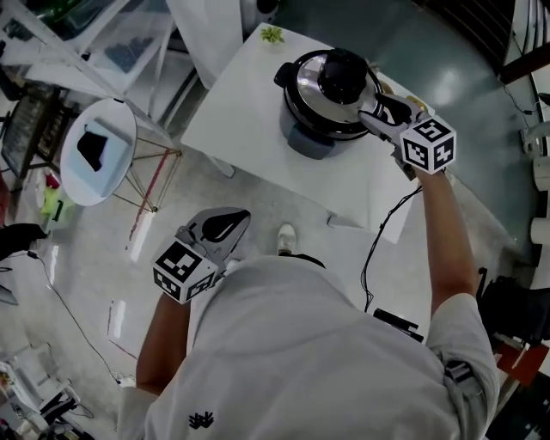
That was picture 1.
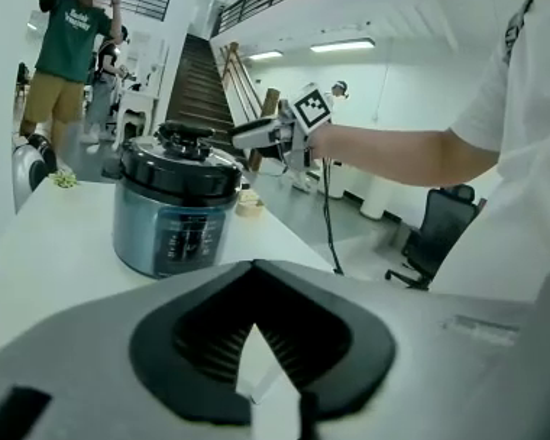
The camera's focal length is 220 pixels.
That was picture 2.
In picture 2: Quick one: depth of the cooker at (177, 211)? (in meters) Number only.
0.32
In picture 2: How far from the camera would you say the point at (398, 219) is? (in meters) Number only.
2.95
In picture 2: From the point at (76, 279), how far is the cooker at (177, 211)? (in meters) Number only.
0.24
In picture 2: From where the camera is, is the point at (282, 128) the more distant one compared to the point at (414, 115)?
no
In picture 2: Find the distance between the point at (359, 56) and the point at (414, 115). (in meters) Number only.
1.39
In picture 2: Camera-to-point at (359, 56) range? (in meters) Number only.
2.88
